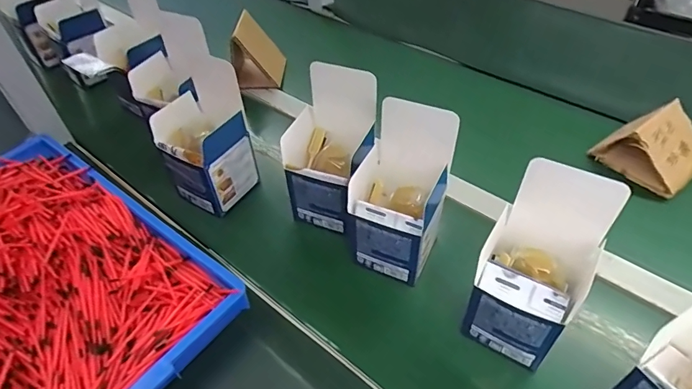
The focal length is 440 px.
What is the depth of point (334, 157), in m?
0.485
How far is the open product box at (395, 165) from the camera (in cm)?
47.6
